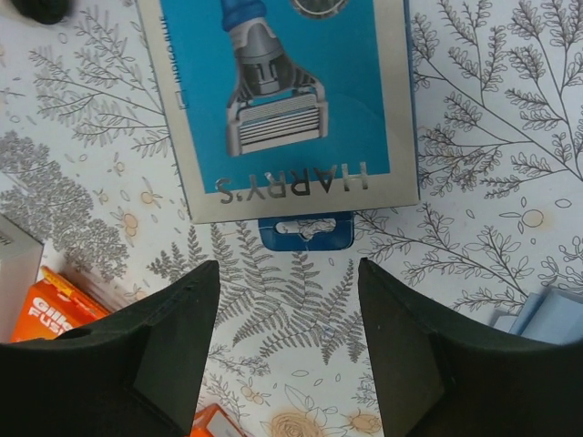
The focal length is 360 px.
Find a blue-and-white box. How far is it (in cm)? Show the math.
Pixel: (286, 93)
Opposite edges: (166, 111), (410, 97)
Span in pixels = sqrt((410 - 166)^2 + (111 - 97)^2) = 244 px
Actual span: about 11.1 cm
Distance = focal length * actual span / span in pixels = 360 * 11.1 / 244 = 16.4 cm
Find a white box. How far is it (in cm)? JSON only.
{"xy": [21, 250], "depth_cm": 26.4}
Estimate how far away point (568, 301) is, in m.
0.17
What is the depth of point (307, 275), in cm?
21.7
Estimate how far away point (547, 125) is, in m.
0.16
